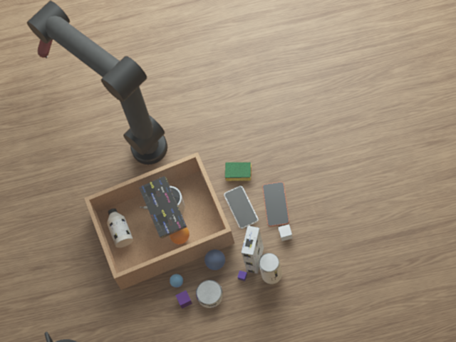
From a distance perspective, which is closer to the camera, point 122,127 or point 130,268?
point 130,268

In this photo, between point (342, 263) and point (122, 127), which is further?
point (122, 127)

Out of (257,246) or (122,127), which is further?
(122,127)

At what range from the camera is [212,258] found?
3.753 metres

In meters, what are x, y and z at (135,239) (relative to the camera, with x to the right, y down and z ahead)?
(-0.308, 0.227, 3.874)

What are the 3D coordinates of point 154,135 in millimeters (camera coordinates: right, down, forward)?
(-243, -116, 3866)

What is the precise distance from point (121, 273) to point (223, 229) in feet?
1.242

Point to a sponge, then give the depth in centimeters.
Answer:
[238, 171], 390.3 centimeters

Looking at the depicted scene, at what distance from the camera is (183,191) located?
3925mm

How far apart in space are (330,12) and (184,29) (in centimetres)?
51.9

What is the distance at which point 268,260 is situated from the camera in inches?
144.55

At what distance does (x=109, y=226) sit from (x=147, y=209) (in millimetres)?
146

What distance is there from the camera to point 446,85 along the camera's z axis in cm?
398.3

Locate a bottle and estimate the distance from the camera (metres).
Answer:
[119,229], 3.829 metres

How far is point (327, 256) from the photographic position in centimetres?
378.6

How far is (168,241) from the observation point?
12.664ft

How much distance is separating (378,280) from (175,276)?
65.0cm

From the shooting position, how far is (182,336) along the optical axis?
372.9cm

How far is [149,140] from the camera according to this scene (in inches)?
152.04
